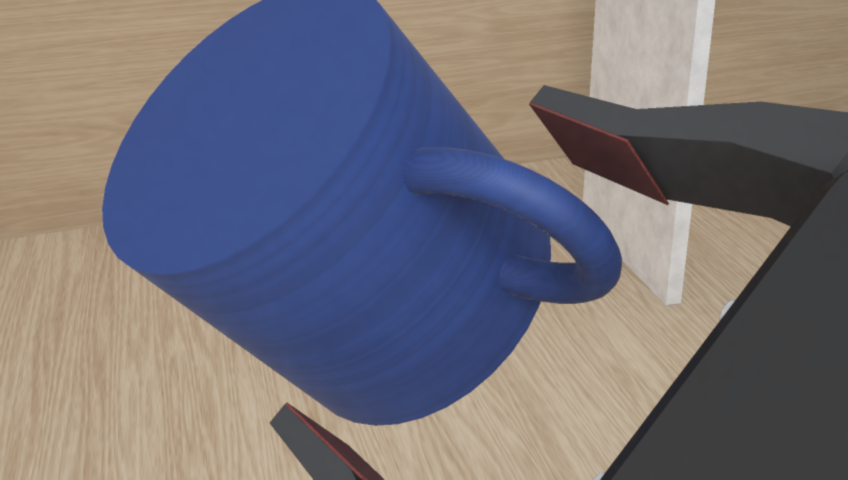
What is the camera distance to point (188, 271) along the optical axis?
0.216 meters

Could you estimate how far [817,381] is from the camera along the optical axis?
0.140 meters

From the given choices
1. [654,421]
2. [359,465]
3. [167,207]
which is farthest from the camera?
[167,207]

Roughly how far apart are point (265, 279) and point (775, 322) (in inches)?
4.30

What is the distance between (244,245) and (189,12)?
103.50 inches

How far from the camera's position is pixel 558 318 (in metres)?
2.351

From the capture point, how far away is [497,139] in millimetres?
3192

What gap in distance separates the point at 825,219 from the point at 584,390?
197.1 cm

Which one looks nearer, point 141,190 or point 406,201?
point 406,201

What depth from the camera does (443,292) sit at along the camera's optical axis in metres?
0.238

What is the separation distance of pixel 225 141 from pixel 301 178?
0.108 ft

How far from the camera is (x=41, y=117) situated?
2671 mm

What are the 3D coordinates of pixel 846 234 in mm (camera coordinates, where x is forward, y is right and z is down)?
(150, 62, -1)

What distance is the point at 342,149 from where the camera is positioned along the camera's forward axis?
20.9 cm

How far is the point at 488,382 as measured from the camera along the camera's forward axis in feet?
6.925

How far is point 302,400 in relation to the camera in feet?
6.744

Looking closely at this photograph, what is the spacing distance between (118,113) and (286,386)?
41.40 inches

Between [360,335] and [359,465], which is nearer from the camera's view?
[359,465]

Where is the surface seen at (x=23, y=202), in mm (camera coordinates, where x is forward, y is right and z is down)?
(2742, -1077, -101)

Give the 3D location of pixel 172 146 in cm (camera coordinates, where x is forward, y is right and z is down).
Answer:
(24.7, -6.1, -2.3)

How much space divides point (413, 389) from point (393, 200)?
0.187 ft

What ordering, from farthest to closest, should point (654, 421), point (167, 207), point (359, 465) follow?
point (167, 207)
point (359, 465)
point (654, 421)

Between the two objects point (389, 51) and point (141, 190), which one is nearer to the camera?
point (389, 51)
